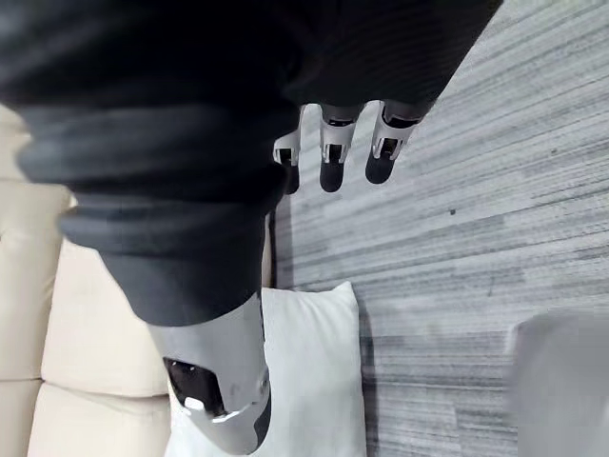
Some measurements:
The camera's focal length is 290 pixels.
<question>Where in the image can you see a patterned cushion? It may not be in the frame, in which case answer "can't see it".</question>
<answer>can't see it</answer>
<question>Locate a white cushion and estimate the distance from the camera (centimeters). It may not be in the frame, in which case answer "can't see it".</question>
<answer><310, 381>, 50.4 centimeters</answer>
